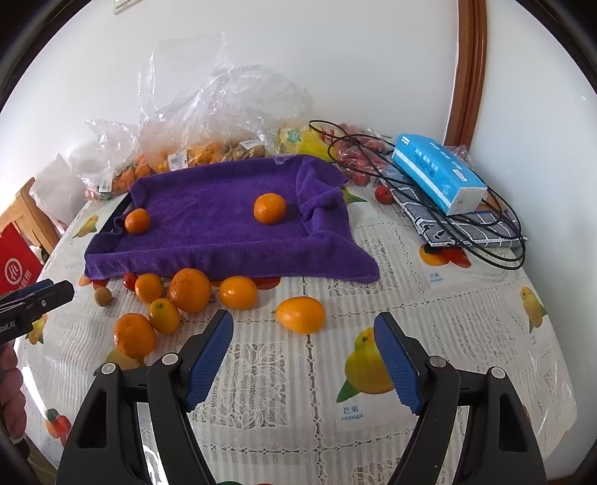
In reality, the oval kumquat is 4.2 centimetres wide.
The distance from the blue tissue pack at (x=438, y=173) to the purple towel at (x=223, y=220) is 31.0 centimetres.
